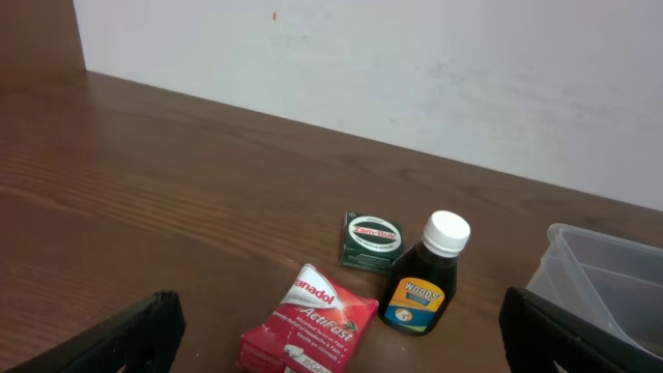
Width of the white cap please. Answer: 28 mm
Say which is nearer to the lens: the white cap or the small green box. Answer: The white cap
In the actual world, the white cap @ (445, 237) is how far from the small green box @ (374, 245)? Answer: 114 mm
